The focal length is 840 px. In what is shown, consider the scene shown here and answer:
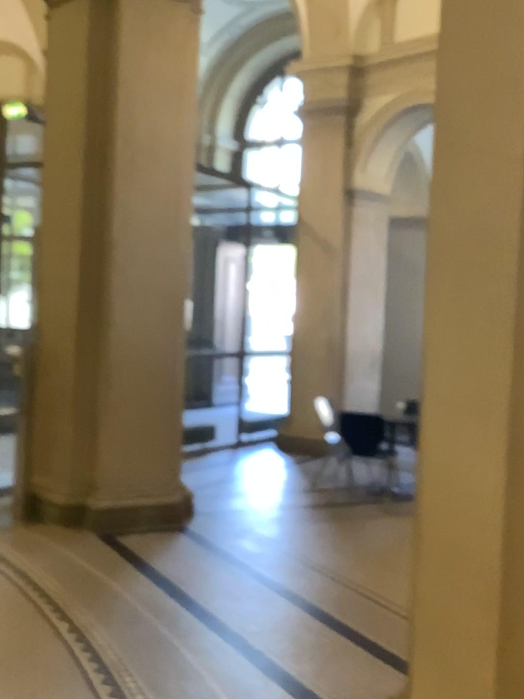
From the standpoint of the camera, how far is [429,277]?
274 cm

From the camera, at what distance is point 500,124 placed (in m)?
2.38

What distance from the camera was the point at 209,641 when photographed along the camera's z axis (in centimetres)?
414

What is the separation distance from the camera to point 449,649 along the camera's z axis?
8.45ft

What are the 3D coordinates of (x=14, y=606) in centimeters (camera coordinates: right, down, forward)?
(-130, 134, 443)

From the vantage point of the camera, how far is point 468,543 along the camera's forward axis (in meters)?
2.48

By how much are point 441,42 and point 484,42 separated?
294mm

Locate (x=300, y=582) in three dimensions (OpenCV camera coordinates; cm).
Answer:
(22, 137, 503)

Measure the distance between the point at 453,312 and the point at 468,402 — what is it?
0.29 metres

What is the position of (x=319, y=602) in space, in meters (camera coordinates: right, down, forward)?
(0.32, 1.40, 4.74)

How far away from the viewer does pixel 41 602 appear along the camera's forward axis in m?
4.51

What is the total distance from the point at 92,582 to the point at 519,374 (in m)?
3.27

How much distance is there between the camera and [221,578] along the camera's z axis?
197 inches

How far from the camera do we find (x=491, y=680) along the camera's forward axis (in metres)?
2.32

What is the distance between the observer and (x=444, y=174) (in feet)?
8.67
